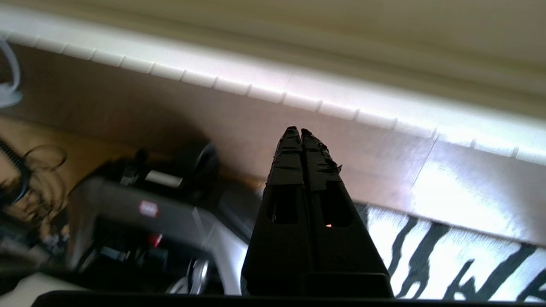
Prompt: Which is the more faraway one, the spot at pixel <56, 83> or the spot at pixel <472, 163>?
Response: The spot at pixel <56, 83> sits farther back.

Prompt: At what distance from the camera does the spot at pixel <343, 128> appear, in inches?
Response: Around 23.9 inches.

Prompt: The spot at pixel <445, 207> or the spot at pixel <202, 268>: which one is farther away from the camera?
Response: The farther one is the spot at pixel <445, 207>.

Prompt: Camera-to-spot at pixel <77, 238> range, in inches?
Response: Close to 22.0 inches.

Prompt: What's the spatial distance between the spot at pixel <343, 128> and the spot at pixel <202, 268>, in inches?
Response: About 16.0 inches apart.

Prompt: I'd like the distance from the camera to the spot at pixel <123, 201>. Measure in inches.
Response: About 19.5 inches.

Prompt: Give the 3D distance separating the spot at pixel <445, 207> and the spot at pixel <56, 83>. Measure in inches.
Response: ~40.9 inches

